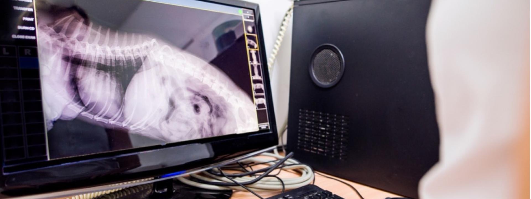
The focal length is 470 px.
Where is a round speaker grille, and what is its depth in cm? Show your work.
Position in the image: (326, 66)
Edge pixels: (324, 87), (329, 44)
Span in pixels = √((329 - 324)² + (87 - 44)²) = 43 px
Physical span ≈ 8.7 cm
Depth = focal length × physical span / span in pixels = 470 × 8.7 / 43 = 95.1 cm
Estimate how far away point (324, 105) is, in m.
0.945
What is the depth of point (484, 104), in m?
0.746
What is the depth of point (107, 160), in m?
0.689
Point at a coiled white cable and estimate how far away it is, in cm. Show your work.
Position in the image: (260, 183)
Edge pixels: (177, 179), (313, 173)
Span in pixels = √((313 - 177)² + (179 - 173)²) = 136 px
Physical span ≈ 25.4 cm
Depth = focal length × physical span / span in pixels = 470 × 25.4 / 136 = 87.8 cm
